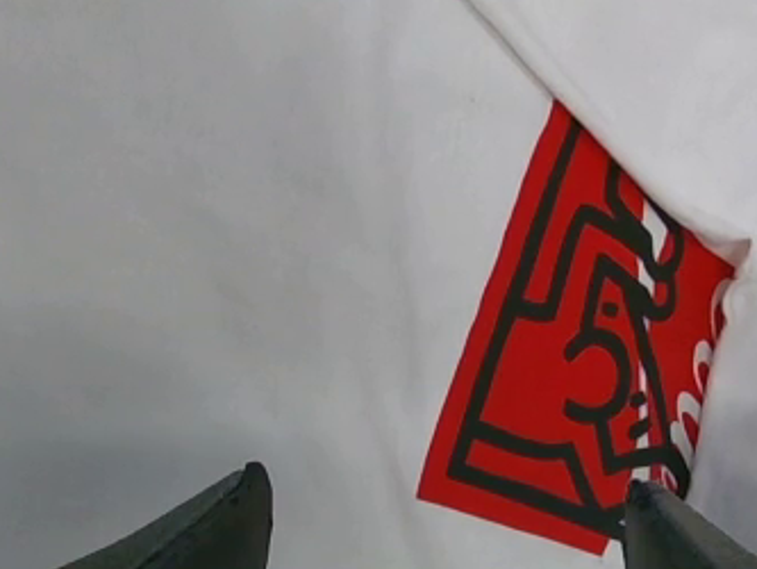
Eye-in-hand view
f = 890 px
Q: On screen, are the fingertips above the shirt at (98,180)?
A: No.
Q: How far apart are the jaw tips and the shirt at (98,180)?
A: Roughly 151 millimetres.
